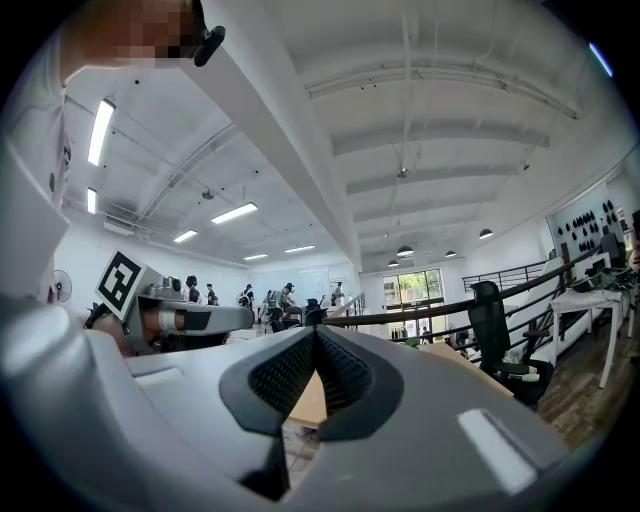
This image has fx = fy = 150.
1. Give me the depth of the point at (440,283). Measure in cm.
Approximately 582.8 centimeters.
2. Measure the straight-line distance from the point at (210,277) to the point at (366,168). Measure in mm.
That's roughly 6614 millimeters.
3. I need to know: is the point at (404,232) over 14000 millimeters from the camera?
No
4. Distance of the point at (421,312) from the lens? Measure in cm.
105.8 centimeters.
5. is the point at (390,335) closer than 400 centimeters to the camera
No
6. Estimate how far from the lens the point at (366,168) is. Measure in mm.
That's 2939 millimeters.
